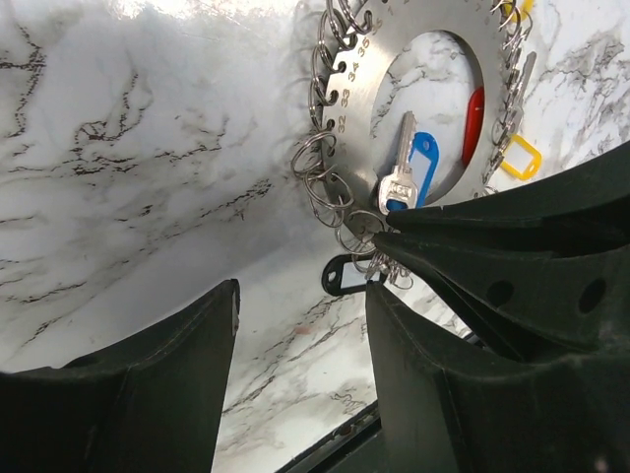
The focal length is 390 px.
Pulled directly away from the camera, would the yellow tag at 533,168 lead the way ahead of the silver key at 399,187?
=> Yes
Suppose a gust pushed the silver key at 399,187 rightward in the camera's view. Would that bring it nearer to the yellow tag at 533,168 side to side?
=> Yes
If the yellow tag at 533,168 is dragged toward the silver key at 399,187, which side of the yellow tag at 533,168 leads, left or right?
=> Left
